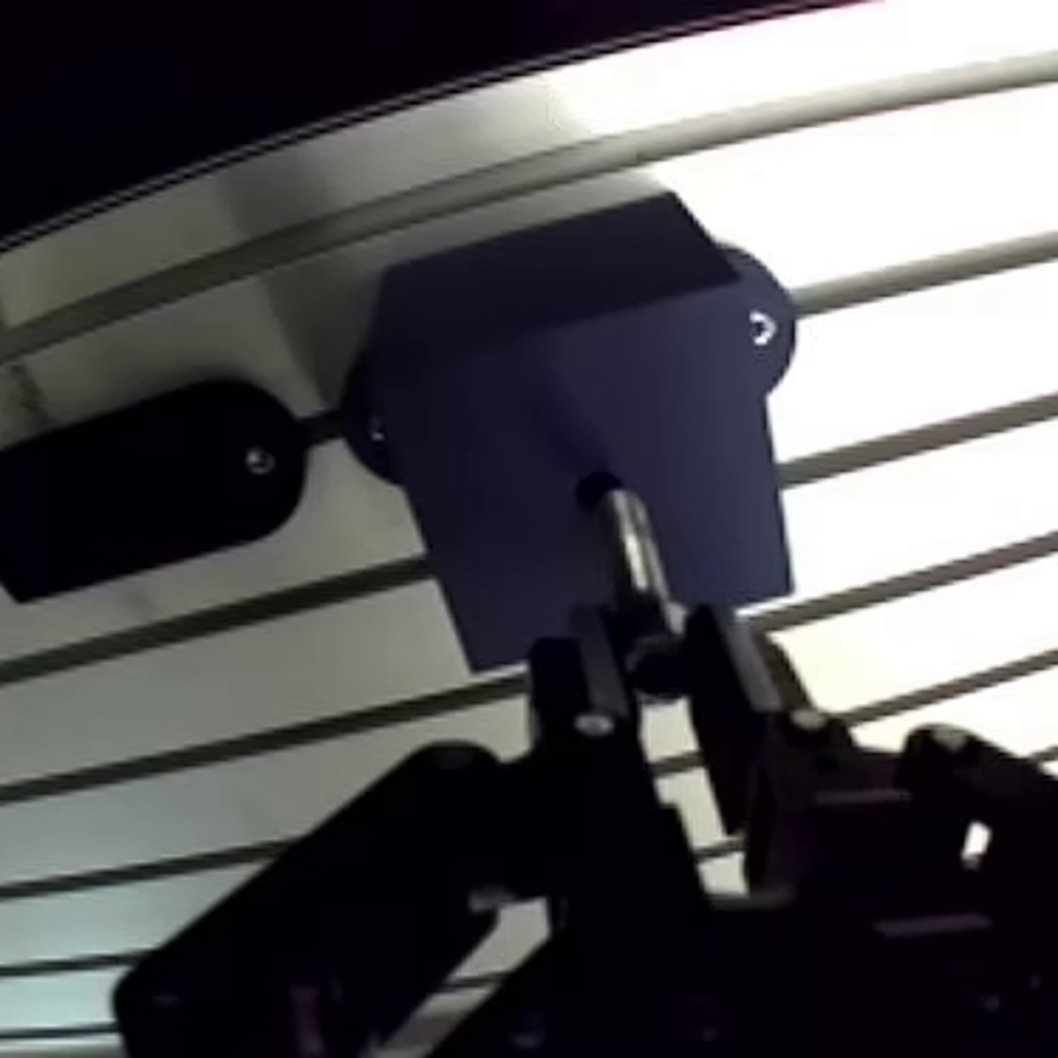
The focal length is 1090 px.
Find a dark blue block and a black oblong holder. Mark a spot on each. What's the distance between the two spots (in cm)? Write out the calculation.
Dark blue block: at (584, 397), depth ≈ 20.7 cm
Black oblong holder: at (131, 487), depth ≈ 28.2 cm
Gap in the image plane ≈ 11.2 cm
Depth gap = 28.2 − 20.7 = 7.5 cm
Straight-line distance = √(gap in the image plane² + depth gap²) = √(11.2² + 7.5²) = 13.5 cm
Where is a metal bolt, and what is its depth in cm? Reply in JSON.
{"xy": [626, 553], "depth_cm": 19.1}
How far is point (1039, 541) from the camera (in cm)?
31.3
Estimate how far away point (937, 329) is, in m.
0.271
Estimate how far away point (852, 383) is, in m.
0.280
